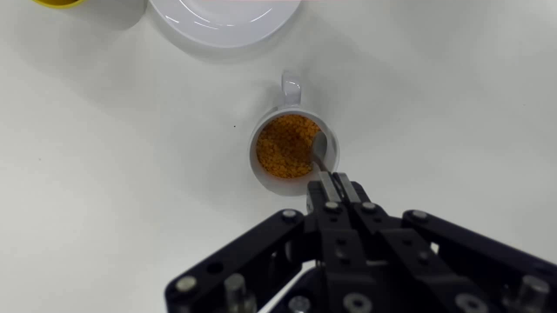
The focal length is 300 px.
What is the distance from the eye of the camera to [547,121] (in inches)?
14.84

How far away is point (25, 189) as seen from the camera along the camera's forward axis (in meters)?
0.39

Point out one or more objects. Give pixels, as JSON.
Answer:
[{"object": "metal spoon", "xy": [319, 145]}]

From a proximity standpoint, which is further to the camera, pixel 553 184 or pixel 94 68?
pixel 553 184

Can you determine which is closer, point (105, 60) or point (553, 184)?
point (105, 60)

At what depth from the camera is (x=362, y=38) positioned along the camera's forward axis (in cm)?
35.5

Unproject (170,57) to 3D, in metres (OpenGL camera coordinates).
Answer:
(-0.124, 0.119, -0.358)

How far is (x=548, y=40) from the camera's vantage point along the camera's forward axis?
1.166 ft

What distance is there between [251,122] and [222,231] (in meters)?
0.16

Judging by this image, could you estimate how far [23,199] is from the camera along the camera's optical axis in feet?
1.30

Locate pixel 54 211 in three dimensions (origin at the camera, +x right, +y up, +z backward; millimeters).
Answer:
(-295, -74, -400)

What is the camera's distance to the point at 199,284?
0.08m

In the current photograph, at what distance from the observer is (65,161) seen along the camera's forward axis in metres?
0.38

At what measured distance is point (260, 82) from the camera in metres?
0.36

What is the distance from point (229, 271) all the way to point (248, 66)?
0.31 m

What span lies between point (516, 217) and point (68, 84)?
60.7 centimetres

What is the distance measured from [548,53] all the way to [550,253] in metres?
0.27
